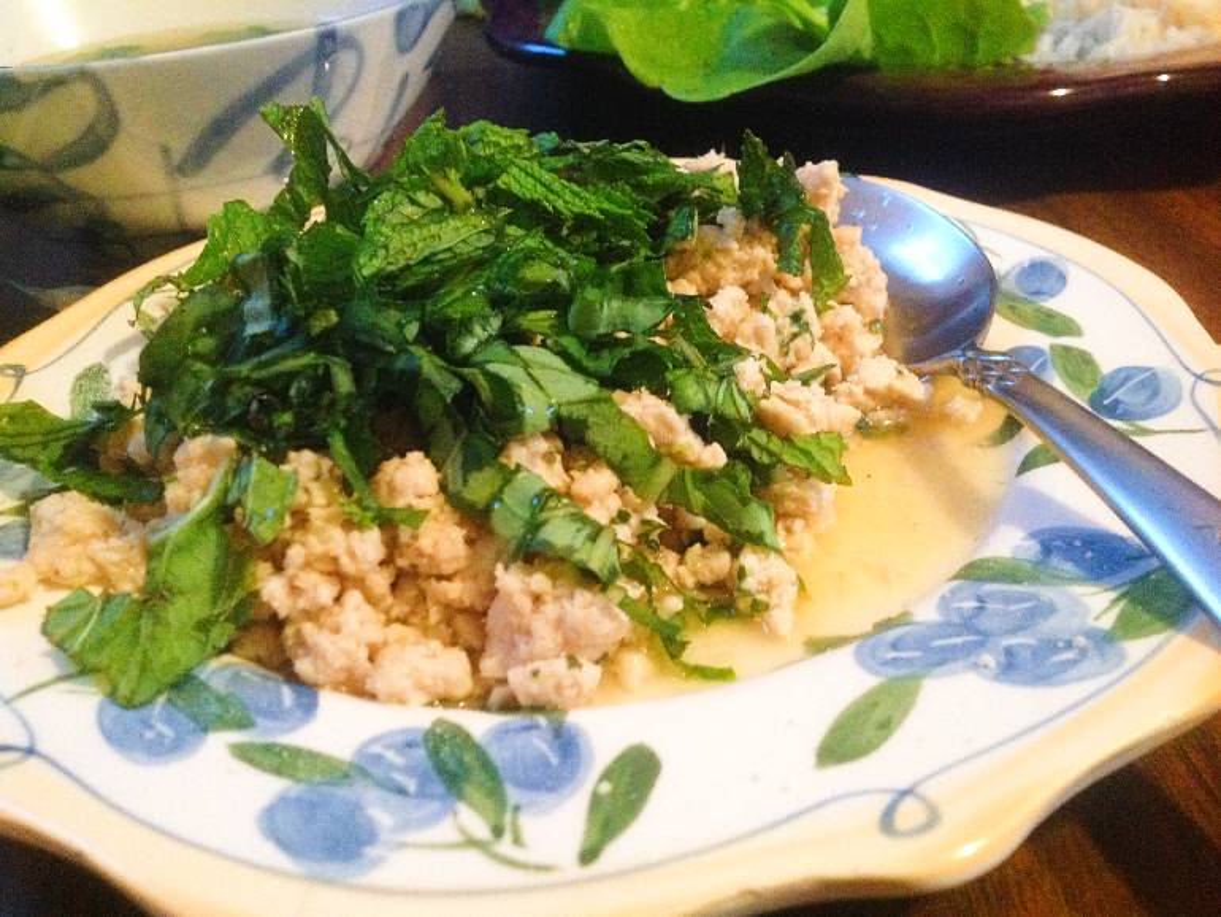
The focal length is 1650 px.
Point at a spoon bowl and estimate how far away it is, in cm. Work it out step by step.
Location: (923, 273)
Endpoints: (860, 178), (963, 345)
Apparent size = √((963 - 860)² + (345 - 178)²) = 196 px
True size ≈ 5.0 cm
Distance = focal length × true size / apparent size = 1650 × 5.0 / 196 = 42.1 cm
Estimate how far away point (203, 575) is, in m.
0.315
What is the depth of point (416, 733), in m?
0.296
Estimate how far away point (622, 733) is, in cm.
29.5
